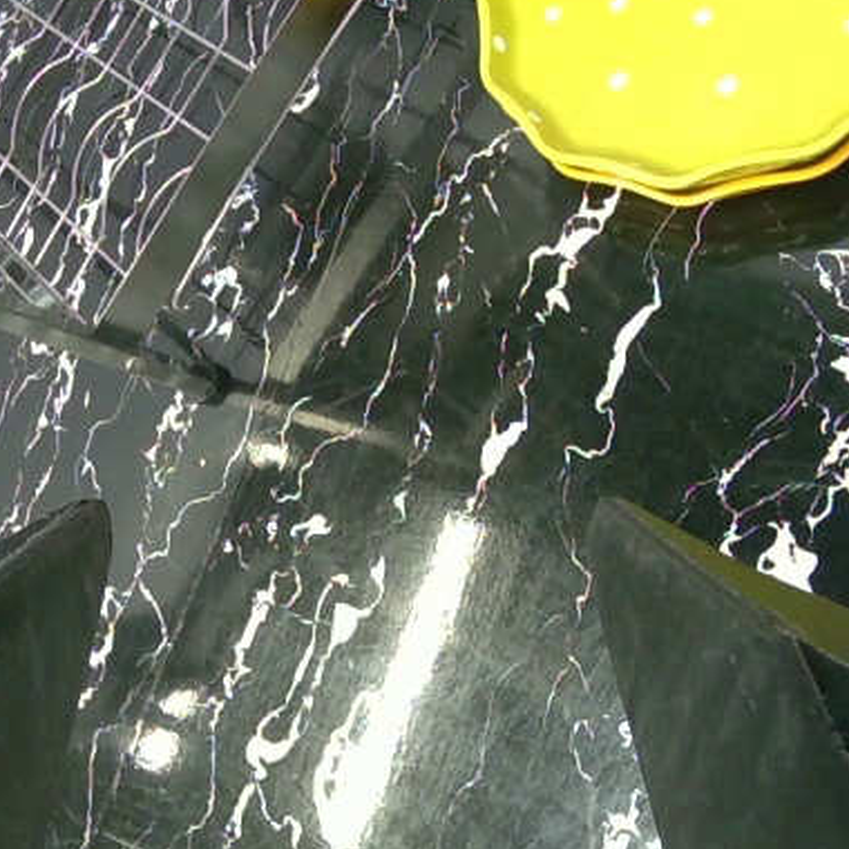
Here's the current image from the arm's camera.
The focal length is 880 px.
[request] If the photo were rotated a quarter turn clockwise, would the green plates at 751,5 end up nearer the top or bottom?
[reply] Bottom
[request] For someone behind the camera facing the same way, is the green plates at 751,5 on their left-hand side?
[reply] No
